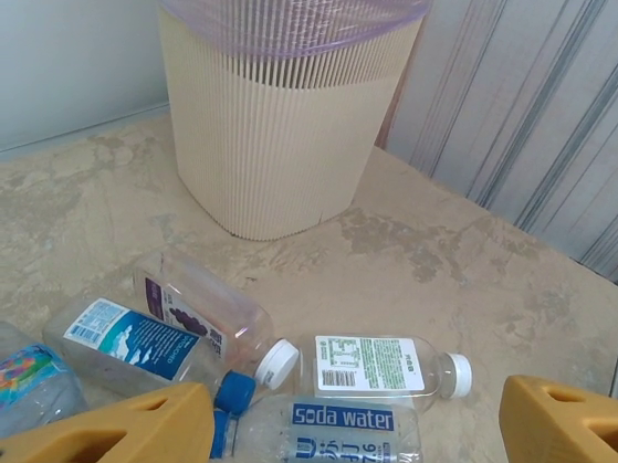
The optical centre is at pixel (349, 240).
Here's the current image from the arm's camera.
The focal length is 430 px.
(1) Could you estimate how far the colourful label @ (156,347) is from the gripper's fingertips in each direction? Please give signed x, y, z in centimetres, where the axes are x forward, y left, z up.
Solution: 22.9, 14.6, -4.6
